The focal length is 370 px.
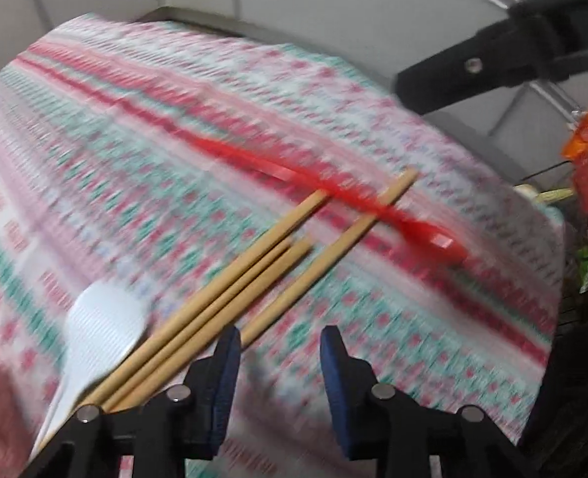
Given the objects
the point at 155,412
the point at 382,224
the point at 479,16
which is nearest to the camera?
the point at 155,412

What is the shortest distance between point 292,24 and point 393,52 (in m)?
0.276

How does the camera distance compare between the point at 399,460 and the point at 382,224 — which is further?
the point at 382,224

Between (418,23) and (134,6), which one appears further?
(134,6)

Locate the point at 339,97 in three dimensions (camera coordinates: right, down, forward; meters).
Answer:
(0.039, -0.122, 0.269)

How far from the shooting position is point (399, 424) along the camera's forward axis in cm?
6.0

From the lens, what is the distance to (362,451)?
5.9cm

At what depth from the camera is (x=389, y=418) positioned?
6.2cm

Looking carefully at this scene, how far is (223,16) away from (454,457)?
1090 mm

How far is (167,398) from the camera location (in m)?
0.070

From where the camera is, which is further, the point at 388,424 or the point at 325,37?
the point at 325,37

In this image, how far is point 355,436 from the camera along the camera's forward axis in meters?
0.060

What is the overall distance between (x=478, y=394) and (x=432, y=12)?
0.688 m

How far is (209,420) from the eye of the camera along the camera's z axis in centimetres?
6.6

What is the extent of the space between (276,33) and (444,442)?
0.958 meters

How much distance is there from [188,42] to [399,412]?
381 millimetres

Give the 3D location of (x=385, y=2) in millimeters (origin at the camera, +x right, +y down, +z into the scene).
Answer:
(193, -511, 559)

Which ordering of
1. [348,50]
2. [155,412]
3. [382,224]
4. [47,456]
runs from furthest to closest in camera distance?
[348,50] > [382,224] > [155,412] > [47,456]

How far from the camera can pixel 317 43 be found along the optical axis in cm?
75.1

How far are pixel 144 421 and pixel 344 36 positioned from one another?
83.8 centimetres

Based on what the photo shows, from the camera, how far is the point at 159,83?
0.272 meters

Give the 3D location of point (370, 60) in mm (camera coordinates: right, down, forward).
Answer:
(182, -433, 706)

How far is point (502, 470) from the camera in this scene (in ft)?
0.151
